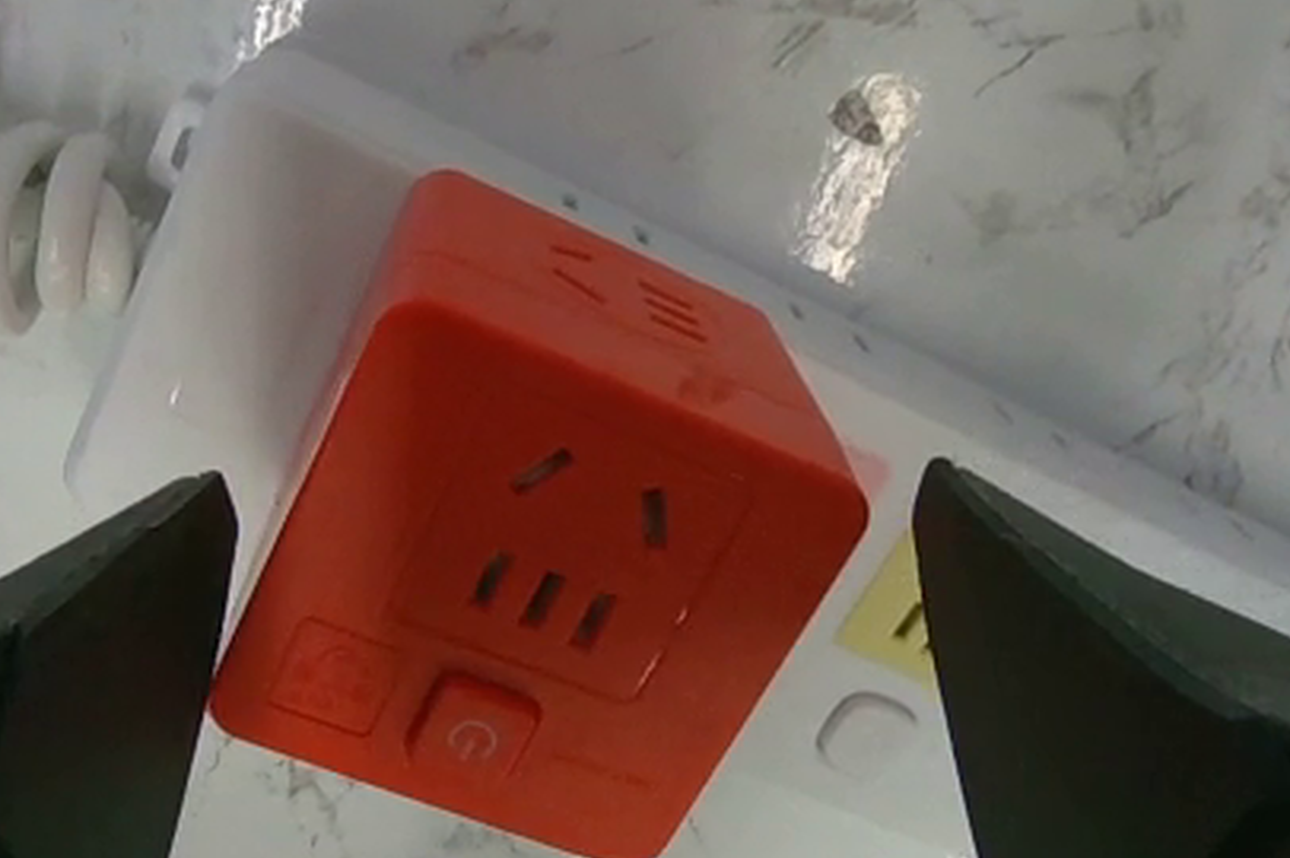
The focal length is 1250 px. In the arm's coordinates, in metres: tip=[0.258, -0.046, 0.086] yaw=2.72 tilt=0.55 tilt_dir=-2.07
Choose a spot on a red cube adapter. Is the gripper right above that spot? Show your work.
Red cube adapter: pixel (576, 516)
Going straight down, the gripper lands at: (570, 500)
Error right in the picture ≈ 0.000 m
Error up in the picture ≈ 0.004 m
Picture right, in the arm's axes = (cos(yaw), sin(yaw)) = (cos(2.72), sin(2.72)) = (-0.912, 0.409)
Picture up, in the arm's axes = (-sin(yaw), cos(yaw)) = (-0.409, -0.912)
Move = error right × picture right + error up × picture up = 0.000 × (-0.912, 0.409) + 0.004 × (-0.409, -0.912) = (-0.002, -0.004) m
New position = tip + move = (0.258, -0.046) + (-0.002, -0.004) = (0.256, -0.050) m
Distance to move = √((-0.002)² + (-0.004)²) = 0.004 m
Lined up (within 0.02 m)? 0.004 < 0.02, so yes
